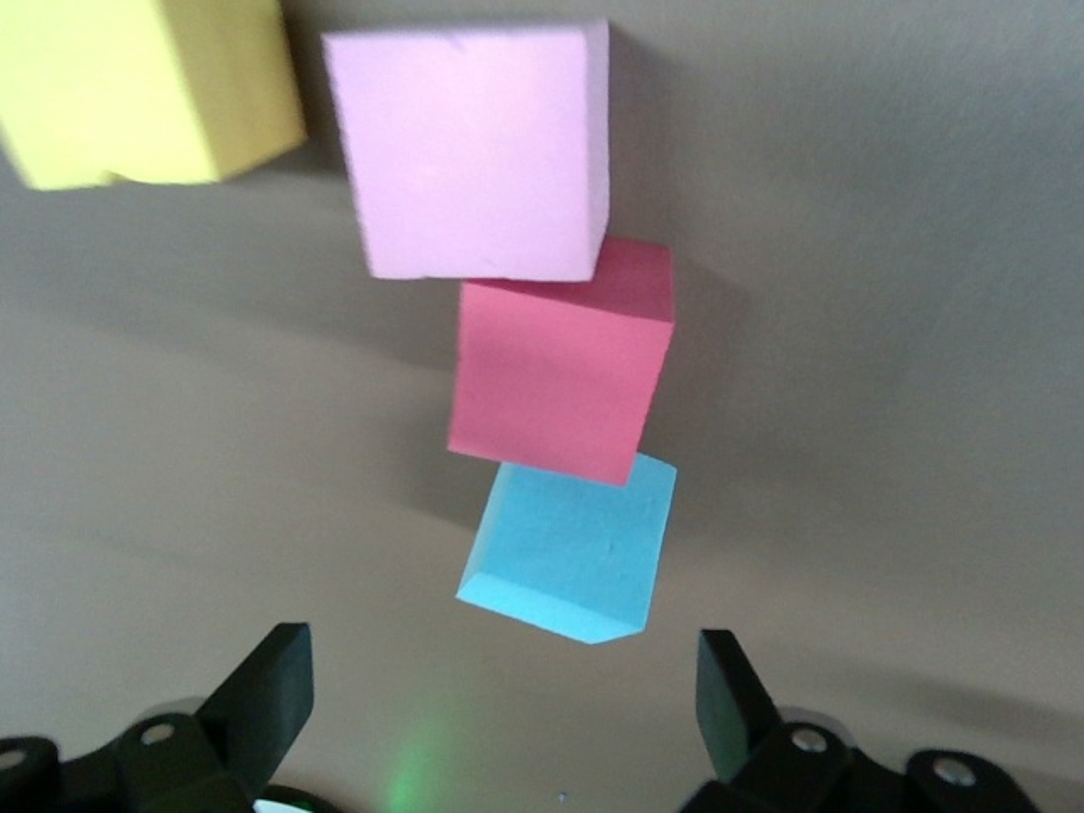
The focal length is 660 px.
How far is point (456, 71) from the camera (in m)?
0.152
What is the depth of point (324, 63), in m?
0.211
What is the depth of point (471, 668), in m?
0.374
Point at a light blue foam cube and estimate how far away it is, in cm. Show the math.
Pixel: (569, 549)
Endpoints: (487, 506), (657, 563)
Span in pixels = sqrt((657 - 487)^2 + (563 - 506)^2) = 179 px
Physical span: about 6.2 cm
Depth = focal length * physical span / span in pixels = 660 * 6.2 / 179 = 22.9 cm
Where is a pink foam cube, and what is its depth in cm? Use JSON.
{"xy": [473, 153], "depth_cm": 16.1}
